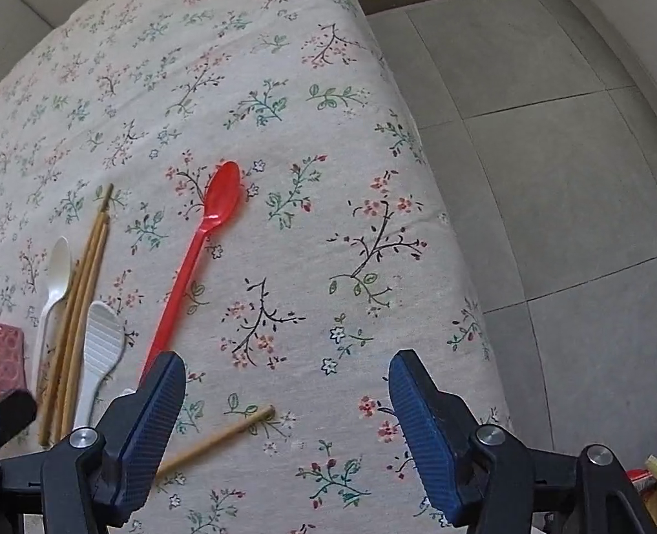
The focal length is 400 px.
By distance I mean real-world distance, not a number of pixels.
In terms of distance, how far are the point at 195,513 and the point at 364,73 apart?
33.0 cm

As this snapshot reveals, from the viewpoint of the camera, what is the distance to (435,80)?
61.6cm

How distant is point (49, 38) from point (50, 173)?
12.58 inches

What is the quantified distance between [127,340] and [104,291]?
48 mm

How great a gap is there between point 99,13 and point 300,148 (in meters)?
0.439

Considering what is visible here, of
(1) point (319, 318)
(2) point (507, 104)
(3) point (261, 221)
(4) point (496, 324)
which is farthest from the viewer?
(2) point (507, 104)

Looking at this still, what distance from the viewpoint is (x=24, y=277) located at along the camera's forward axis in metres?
0.307

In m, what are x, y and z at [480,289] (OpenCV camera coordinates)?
(0.209, 0.031, 0.516)

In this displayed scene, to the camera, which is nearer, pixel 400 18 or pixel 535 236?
pixel 535 236

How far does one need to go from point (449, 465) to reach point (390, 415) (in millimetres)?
138

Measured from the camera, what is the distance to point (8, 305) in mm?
306

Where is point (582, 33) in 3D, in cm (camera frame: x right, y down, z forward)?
(52.0, -45.0, 56.5)

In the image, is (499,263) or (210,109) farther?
(499,263)

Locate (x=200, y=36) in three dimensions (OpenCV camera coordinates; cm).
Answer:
(-12.2, -22.8, 32.9)

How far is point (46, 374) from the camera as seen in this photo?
0.272 metres

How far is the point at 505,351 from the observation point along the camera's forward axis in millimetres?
487

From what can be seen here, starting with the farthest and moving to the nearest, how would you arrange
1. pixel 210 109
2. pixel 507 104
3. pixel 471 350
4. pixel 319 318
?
pixel 507 104 > pixel 210 109 > pixel 319 318 > pixel 471 350

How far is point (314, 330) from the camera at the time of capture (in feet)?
0.744

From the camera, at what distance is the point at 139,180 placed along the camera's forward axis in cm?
29.3

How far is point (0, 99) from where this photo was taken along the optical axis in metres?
0.448

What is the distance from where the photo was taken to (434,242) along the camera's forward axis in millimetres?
226

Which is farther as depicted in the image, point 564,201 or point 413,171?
point 564,201

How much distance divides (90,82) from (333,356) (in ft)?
1.360
